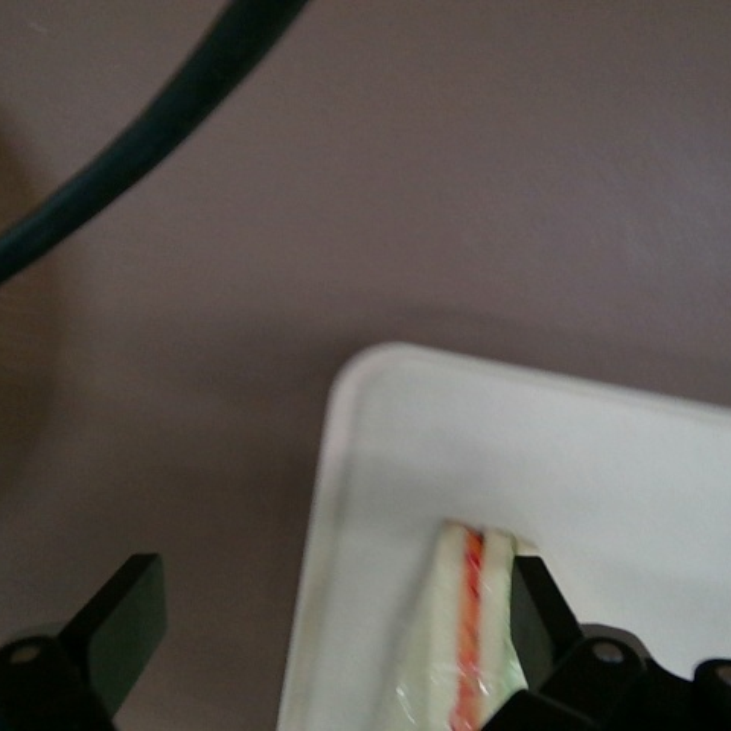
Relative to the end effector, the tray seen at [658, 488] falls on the right.
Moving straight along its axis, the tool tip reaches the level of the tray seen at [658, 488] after 9.9 centimetres.
